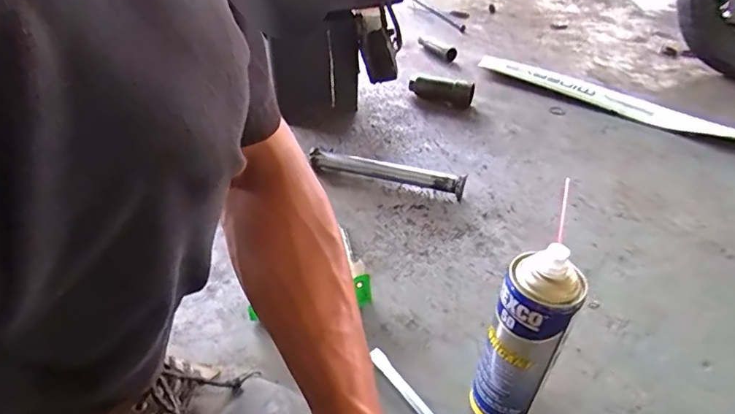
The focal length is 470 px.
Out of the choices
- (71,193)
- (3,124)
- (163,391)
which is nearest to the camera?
(3,124)

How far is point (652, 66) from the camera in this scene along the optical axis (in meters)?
1.283

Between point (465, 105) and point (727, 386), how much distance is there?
26.88 inches

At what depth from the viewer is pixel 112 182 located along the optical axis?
0.147m

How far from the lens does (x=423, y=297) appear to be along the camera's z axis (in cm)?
62.9

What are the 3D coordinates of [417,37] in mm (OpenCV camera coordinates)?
(145, -487, 1358)

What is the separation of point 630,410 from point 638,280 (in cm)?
21.2

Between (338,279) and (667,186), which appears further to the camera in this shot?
(667,186)

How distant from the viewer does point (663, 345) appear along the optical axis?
579mm

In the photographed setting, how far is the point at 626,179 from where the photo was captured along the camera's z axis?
84.9 cm

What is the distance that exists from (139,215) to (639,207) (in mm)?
806

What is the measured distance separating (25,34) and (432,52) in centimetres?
126.3

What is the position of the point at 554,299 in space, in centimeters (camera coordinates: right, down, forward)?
(14.8, 7.4, 37.4)

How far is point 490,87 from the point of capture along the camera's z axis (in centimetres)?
115.4

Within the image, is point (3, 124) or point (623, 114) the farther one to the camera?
point (623, 114)

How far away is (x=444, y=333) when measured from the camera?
58.5 centimetres

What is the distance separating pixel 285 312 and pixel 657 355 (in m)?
0.492

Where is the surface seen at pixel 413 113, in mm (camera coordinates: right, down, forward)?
(100, -203, 1026)

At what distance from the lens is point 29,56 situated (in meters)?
0.115

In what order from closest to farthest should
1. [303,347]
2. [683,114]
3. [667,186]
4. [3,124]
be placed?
1. [3,124]
2. [303,347]
3. [667,186]
4. [683,114]

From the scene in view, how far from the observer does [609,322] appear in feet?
1.978

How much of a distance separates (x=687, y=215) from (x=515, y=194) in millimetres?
273
